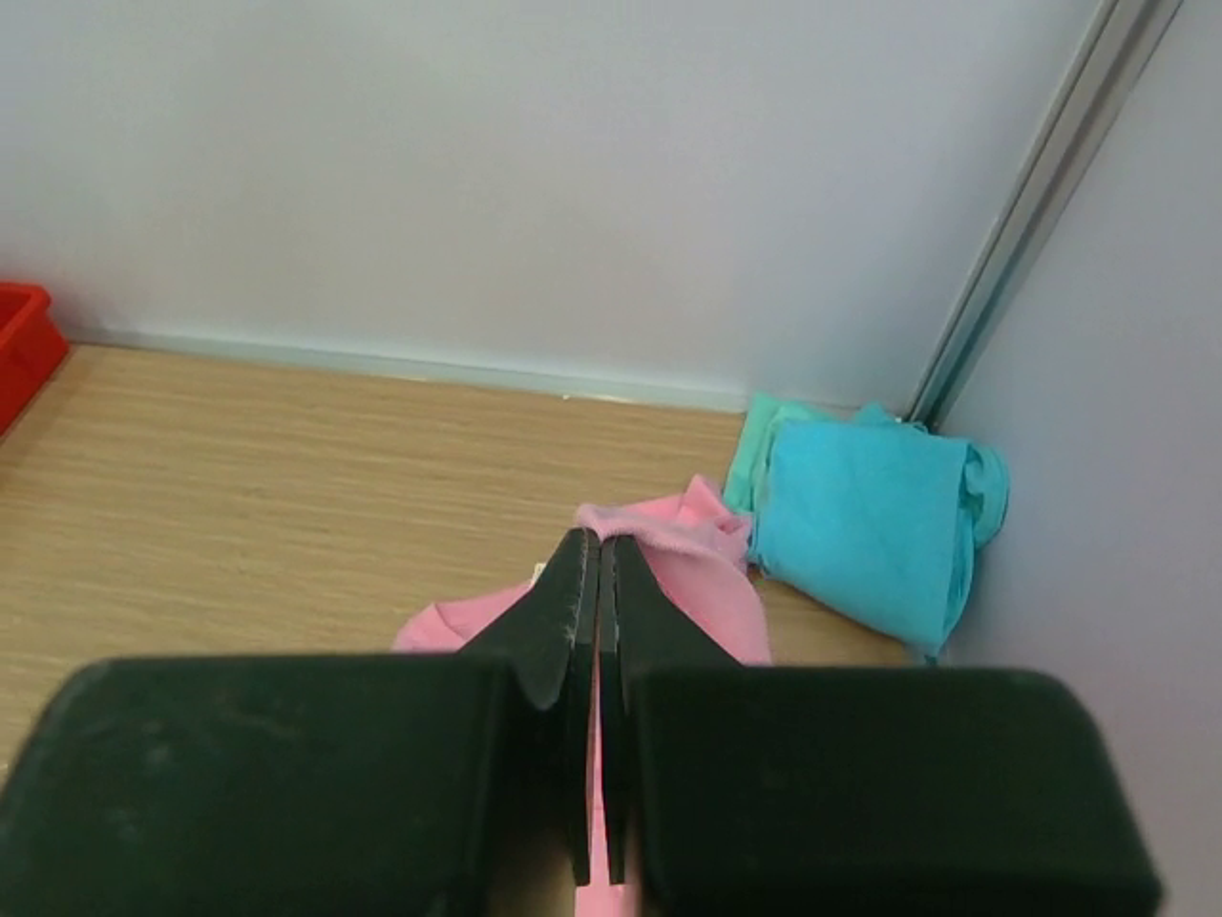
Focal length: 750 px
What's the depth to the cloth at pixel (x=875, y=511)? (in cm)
62cm.
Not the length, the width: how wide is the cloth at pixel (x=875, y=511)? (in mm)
179mm.
